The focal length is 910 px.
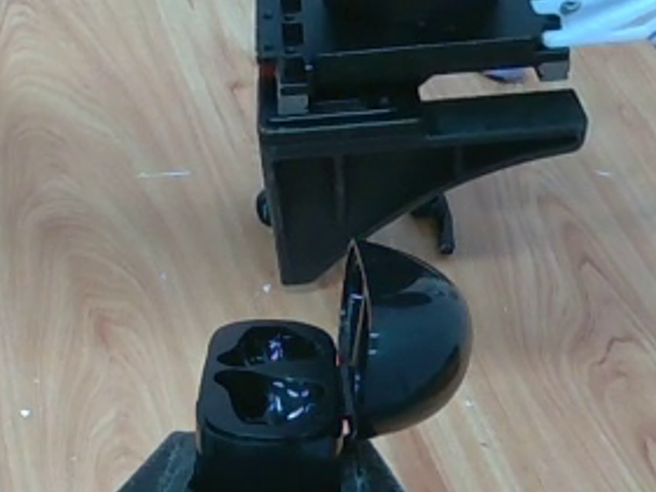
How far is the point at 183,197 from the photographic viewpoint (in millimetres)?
380

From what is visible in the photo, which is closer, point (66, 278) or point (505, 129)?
point (505, 129)

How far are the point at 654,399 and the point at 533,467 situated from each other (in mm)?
63

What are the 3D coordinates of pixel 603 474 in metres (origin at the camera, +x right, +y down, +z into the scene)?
(0.100, 0.083, 0.324)

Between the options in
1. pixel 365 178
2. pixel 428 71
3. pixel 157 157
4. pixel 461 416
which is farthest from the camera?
pixel 157 157

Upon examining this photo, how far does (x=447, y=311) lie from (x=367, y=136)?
0.15m

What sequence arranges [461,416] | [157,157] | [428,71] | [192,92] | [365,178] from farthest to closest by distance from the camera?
[192,92]
[157,157]
[461,416]
[365,178]
[428,71]

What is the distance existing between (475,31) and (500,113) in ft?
0.09

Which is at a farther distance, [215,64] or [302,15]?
[215,64]

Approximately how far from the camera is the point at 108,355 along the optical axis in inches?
12.79

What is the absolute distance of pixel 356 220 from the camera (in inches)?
12.58

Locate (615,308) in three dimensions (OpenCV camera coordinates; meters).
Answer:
(0.119, 0.027, 0.377)

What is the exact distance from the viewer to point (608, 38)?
0.28m

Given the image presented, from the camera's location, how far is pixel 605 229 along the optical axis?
1.329ft

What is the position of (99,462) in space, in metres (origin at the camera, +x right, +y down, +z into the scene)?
(-0.077, 0.073, 0.298)

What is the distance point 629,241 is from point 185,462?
0.32m

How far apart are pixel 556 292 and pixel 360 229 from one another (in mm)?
103

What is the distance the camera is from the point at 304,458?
0.387 ft

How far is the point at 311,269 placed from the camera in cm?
33.5

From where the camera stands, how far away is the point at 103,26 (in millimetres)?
440

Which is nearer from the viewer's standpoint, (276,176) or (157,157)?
(276,176)

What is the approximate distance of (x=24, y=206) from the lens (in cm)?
36.3

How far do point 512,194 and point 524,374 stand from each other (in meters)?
0.10
